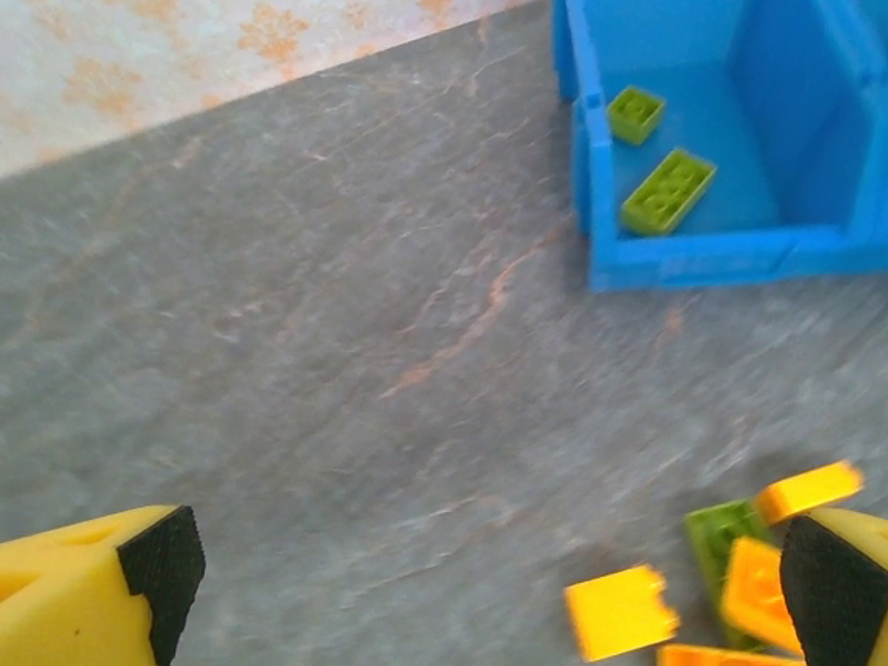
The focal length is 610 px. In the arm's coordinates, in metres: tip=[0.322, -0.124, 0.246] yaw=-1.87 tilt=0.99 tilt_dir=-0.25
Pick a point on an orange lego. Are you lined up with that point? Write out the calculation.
Orange lego: pixel (619, 612)
Going straight down, the gripper lands at: (540, 630)
Offset right in the image: about 0.037 m
Offset up in the image: about 0.004 m
Image right, in the arm's axes = (cos(yaw), sin(yaw)) = (cos(-1.87), sin(-1.87)) = (-0.295, -0.956)
Image up, in the arm's axes = (-sin(yaw), cos(yaw)) = (0.956, -0.295)
Move = offset right * image right + offset up * image up = 0.037 * (-0.295, -0.956) + 0.004 * (0.956, -0.295) = (-0.007, -0.037) m
Goal = tip + move = (0.322, -0.124) + (-0.007, -0.037) = (0.315, -0.161) m
Distance to move = sqrt((-0.007)^2 + (-0.037)^2) = 0.038 m
Lined up (within 0.02 m)? 0.038 >= 0.02, so no
